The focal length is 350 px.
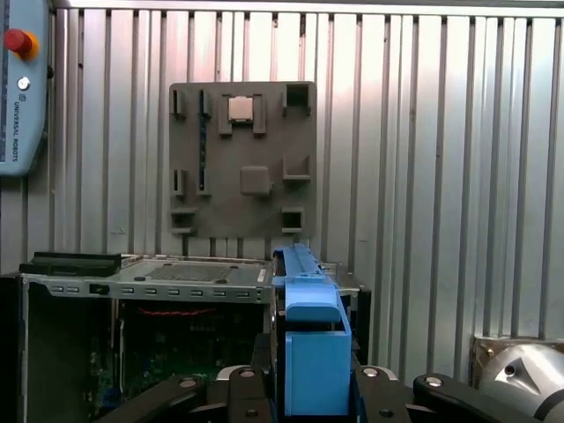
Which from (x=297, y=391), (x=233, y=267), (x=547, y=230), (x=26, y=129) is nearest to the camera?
(x=297, y=391)

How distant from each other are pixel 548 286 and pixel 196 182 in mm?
524

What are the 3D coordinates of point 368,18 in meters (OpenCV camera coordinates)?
(0.126, -0.281, 0.493)

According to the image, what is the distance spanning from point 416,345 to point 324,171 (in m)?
0.29

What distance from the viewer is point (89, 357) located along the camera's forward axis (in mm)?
492

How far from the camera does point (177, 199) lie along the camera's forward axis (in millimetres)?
491

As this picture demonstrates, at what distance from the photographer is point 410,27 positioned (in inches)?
19.39

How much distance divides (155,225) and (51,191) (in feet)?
0.54

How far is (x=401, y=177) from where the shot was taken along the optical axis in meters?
0.50

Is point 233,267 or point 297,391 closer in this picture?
point 297,391

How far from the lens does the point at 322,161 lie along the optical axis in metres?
0.50

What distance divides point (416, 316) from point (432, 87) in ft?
1.08

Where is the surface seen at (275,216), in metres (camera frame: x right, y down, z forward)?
(-0.006, 0.001, 0.497)

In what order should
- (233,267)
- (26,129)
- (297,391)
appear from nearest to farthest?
(297,391) → (233,267) → (26,129)

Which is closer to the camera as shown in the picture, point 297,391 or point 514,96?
point 297,391

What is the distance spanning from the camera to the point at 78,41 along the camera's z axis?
50.3 centimetres

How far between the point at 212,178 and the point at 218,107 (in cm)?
10.0

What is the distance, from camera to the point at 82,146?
19.88 inches

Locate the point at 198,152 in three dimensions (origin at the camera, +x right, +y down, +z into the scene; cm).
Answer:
(-11.5, -9.0, 49.5)

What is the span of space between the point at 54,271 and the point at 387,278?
0.41 metres

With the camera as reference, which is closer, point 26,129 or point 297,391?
point 297,391

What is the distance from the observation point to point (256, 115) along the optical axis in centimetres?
48.5

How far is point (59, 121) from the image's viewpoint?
50.5 cm
